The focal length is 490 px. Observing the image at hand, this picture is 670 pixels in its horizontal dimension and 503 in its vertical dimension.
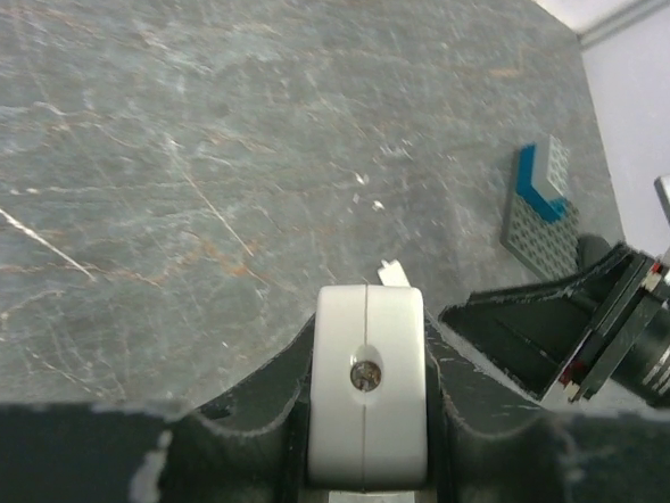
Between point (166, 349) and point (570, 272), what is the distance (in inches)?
17.77

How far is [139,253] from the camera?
269 millimetres

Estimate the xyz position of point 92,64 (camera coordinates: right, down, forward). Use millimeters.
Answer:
(-131, -102, 278)

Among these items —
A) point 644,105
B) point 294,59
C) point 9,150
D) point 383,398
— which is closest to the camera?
point 383,398

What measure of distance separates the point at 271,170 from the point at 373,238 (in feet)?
0.309

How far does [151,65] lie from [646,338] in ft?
1.072

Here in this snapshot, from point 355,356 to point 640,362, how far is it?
250 mm

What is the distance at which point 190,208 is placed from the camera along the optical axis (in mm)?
292

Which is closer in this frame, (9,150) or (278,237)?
(9,150)

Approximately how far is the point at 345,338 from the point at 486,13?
2.002 ft

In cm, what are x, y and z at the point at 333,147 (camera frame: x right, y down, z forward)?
(0.0, -7.9, 37.3)

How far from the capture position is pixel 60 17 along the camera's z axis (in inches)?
10.79

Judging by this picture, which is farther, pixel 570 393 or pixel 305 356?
pixel 570 393

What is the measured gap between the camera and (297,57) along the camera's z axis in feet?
1.221

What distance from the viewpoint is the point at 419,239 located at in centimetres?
40.7

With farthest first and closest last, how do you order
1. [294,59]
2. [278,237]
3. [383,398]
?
[294,59]
[278,237]
[383,398]

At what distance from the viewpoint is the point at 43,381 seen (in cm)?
23.0

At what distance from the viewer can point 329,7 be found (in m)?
0.408

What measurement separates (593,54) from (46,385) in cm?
90.0

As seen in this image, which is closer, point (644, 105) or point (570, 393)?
point (570, 393)

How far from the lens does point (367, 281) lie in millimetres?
361

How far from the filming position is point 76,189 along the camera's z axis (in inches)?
10.14

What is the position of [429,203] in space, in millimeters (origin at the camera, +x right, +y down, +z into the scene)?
(84, -42, 427)
